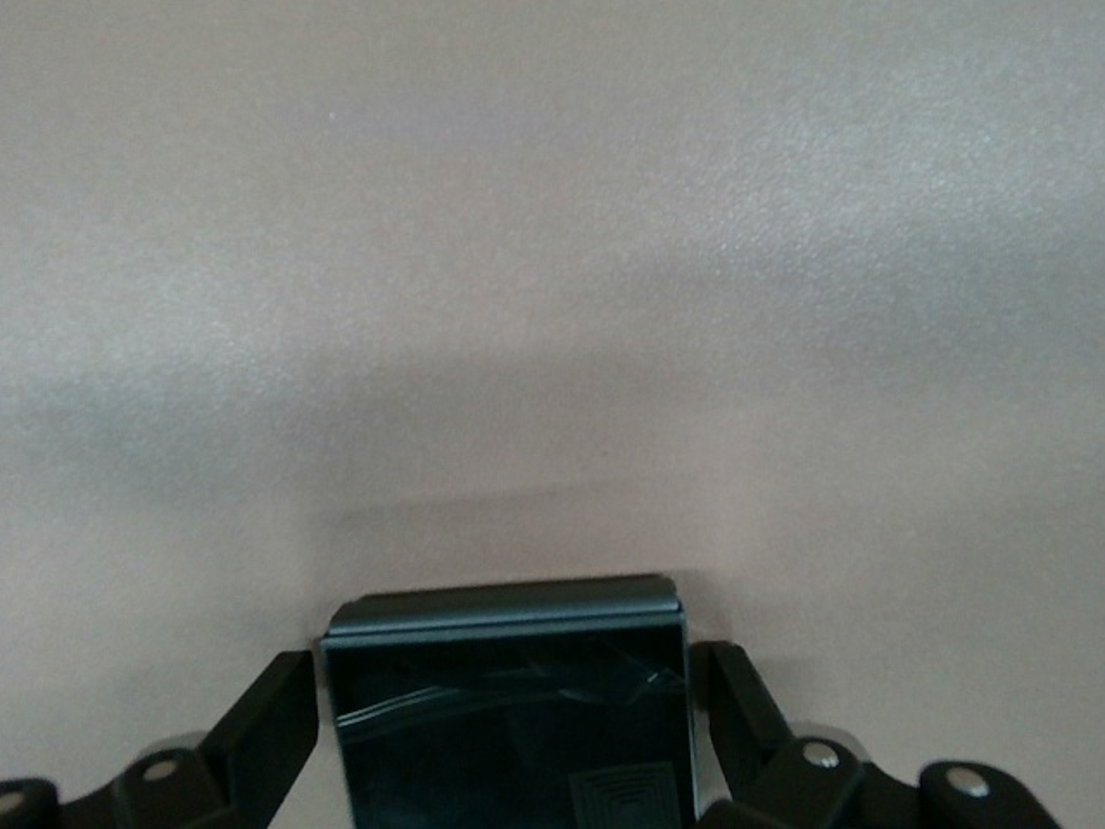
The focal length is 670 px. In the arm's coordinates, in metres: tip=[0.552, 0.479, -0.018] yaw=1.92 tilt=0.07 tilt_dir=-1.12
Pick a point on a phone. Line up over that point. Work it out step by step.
Phone: at (510, 708)
Going straight down, the gripper lands at: (512, 660)
Gap right in the image ≈ 0.004 m
Gap up in the image ≈ 0.006 m (measured parallel to the ground, though from here the point appears below the landing spot)
Image right, in the arm's axes = (cos(yaw), sin(yaw)) = (cos(1.92), sin(1.92)) = (-0.342, 0.940)
Image up, in the arm's axes = (-sin(yaw), cos(yaw)) = (-0.940, -0.342)
Move = gap right · image right + gap up · image up = 0.004 · (-0.342, 0.940) + 0.006 · (-0.940, -0.342) = (-0.007, 0.002) m
Target = tip + move = (0.552, 0.479) + (-0.007, 0.002) = (0.545, 0.481) m
Length of the move = √((-0.007)² + 0.002²) = 0.007 m
Already lined up (within 0.02 m)? 0.007 < 0.02, so yes
